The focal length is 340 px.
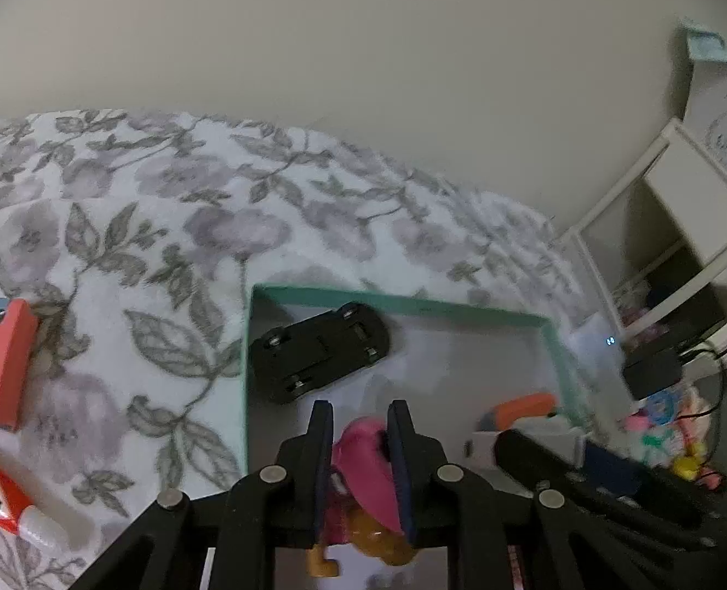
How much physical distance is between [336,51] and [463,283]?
0.249m

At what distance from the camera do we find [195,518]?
60 mm

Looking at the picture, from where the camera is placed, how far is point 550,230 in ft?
1.361

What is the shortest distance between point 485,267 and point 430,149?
6.16 inches

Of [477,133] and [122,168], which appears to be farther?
[477,133]

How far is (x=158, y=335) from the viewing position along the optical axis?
5.95 inches

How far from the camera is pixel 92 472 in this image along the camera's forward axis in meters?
0.100

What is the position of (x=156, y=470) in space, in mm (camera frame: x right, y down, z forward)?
(-94, 77, 116)

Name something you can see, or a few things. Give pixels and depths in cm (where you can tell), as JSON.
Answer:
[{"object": "green box", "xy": [397, 301], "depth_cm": 19.2}, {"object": "pink toy", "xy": [361, 469]}, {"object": "black toy car", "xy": [320, 351], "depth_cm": 15.3}]

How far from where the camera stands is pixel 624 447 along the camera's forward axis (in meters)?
0.247

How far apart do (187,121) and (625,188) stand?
573mm

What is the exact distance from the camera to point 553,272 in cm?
35.5

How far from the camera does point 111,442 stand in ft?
0.369

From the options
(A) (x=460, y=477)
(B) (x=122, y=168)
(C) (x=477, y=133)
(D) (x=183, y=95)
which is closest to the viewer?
(A) (x=460, y=477)

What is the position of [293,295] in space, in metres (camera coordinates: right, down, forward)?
(-0.035, 0.000, 0.170)

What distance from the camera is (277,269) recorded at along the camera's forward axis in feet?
0.667

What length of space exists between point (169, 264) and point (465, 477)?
0.186 meters

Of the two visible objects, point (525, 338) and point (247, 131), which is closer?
point (525, 338)
